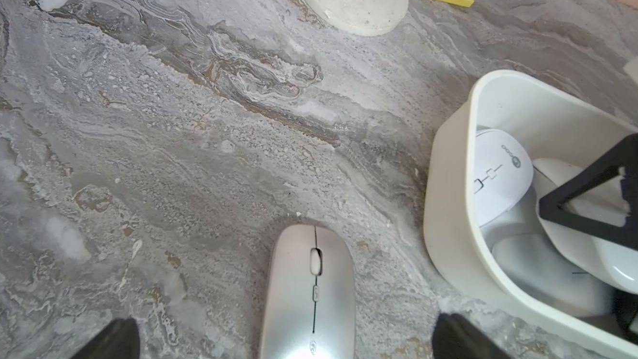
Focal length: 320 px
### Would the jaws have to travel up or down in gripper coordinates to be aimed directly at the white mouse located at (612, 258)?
Down.

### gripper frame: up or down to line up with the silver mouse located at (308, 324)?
Down.

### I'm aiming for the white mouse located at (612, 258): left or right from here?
Right.

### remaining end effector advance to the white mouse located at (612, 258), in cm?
9.2cm.

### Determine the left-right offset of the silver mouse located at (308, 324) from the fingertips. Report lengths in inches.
Right by 0.5in.

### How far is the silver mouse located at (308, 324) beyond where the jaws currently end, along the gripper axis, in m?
0.057m.

